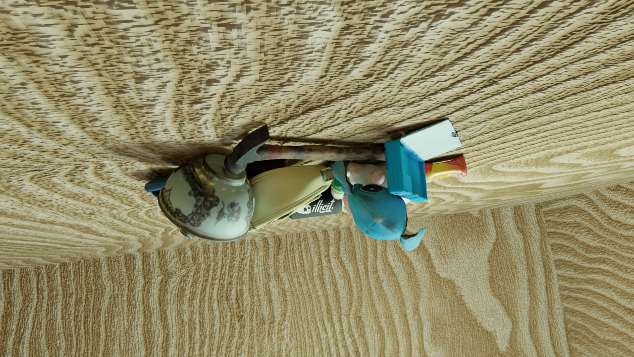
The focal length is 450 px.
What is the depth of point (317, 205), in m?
1.168
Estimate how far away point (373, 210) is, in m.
0.843
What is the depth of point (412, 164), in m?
0.785
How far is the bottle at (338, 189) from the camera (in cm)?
109.5
